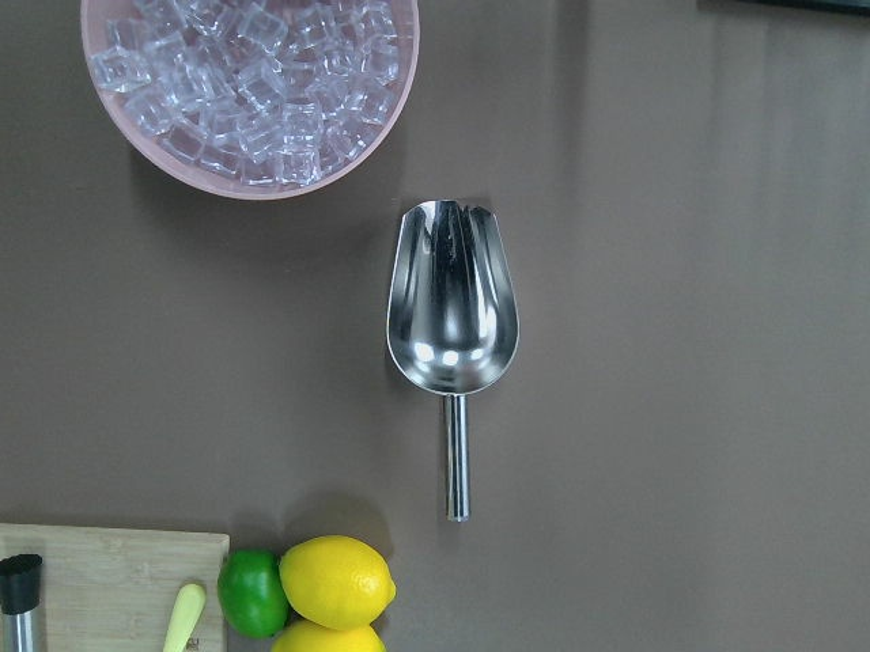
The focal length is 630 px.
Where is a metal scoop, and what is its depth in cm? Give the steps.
Location: (451, 311)
Endpoints: (452, 201), (452, 519)
Size in pixels = 519 - 201 = 318 px
Real size: about 23.7 cm
Depth = focal length * real size / size in pixels = 630 * 23.7 / 318 = 47.0 cm
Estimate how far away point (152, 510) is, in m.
0.507
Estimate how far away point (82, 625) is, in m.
0.500
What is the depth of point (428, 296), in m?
0.465
